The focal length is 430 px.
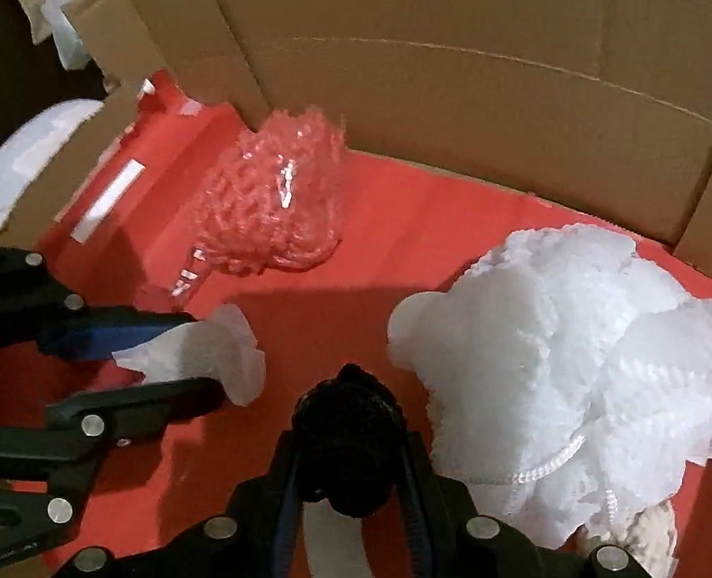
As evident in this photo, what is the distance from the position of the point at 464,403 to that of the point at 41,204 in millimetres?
229

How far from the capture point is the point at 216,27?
0.599 feet

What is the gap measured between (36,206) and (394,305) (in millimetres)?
196

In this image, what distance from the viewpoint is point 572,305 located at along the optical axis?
0.287 ft

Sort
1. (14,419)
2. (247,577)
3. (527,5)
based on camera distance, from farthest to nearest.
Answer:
1. (14,419)
2. (527,5)
3. (247,577)

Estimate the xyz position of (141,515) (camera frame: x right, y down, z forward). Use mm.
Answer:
(-88, 91, 143)

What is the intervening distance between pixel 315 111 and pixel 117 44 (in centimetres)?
13.9

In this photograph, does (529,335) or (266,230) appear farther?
(266,230)

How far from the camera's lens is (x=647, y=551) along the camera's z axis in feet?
0.270

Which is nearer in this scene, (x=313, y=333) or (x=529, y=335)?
(x=529, y=335)

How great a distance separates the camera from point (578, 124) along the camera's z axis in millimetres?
138

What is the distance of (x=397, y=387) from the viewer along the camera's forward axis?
15.1 centimetres

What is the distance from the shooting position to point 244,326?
0.164 meters

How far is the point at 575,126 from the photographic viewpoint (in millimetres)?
140

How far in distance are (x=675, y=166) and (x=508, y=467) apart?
4.89 inches

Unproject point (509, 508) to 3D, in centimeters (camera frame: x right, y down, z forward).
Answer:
(3.7, 5.2, 8.9)

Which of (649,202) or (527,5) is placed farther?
(649,202)

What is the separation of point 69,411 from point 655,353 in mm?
156

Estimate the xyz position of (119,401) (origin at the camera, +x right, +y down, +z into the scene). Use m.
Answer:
(-0.071, 0.032, 0.113)

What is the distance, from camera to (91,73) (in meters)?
0.972

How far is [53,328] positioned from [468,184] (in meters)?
0.182

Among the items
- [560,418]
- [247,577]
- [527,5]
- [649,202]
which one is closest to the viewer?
[247,577]

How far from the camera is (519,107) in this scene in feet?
0.485
